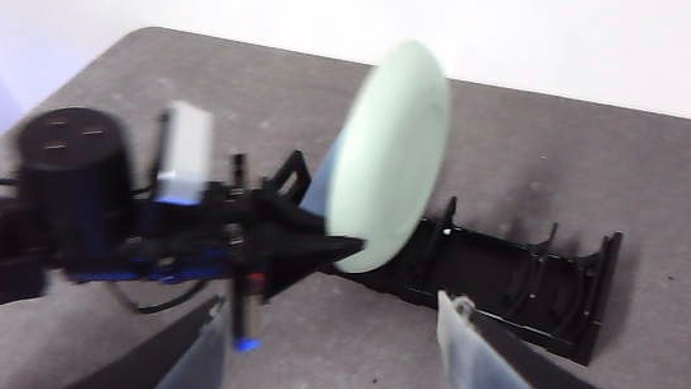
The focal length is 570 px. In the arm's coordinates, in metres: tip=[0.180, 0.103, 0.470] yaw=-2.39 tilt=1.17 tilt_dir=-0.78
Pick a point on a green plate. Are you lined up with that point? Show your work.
Green plate: at (392, 156)
Going straight down, the gripper lands: below the image
Gap right in the image ≈ 0.020 m
Gap up in the image ≈ 0.272 m
Image right, in the arm's axes = (cos(yaw), sin(yaw)) = (cos(-2.39), sin(-2.39)) = (-0.731, -0.683)
Image up, in the arm's axes = (-sin(yaw), cos(yaw)) = (0.683, -0.731)
Move = gap right × image right + gap up × image up = 0.020 × (-0.731, -0.683) + 0.272 × (0.683, -0.731) = (0.171, -0.212) m
New position = tip + move = (0.180, 0.103) + (0.171, -0.212) = (0.351, -0.109) m
Distance to move = √(0.171² + (-0.212)²) = 0.272 m
Lined up (within 0.02 m)? 0.272 ≥ 0.02, so no
